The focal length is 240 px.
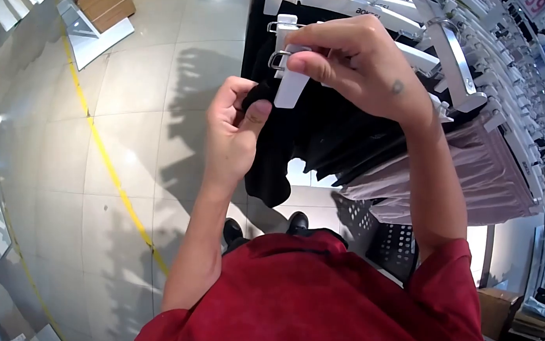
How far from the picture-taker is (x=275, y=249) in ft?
1.560

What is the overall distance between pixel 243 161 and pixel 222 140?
0.030 metres

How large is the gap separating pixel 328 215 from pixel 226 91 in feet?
4.568

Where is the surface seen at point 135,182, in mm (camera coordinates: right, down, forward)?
(-896, 71, 1404)

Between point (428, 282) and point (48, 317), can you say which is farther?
point (48, 317)

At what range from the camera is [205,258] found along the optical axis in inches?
11.61

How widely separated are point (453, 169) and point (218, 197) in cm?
27.6

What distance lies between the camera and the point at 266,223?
4.720 ft

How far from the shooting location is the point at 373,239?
4.911ft

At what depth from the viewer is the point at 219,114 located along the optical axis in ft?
0.743

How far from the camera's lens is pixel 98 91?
1.456 meters

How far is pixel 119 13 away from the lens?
4.879ft

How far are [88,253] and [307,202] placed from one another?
1592 millimetres

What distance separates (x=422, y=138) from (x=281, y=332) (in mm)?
252

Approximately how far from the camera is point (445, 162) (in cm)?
19.8

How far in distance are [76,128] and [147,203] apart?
0.903 meters

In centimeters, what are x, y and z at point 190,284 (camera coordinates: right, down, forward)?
(-11.0, 15.9, 29.5)

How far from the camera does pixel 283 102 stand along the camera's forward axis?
0.214 m

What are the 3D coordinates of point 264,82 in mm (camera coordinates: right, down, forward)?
(-5, -77, 202)
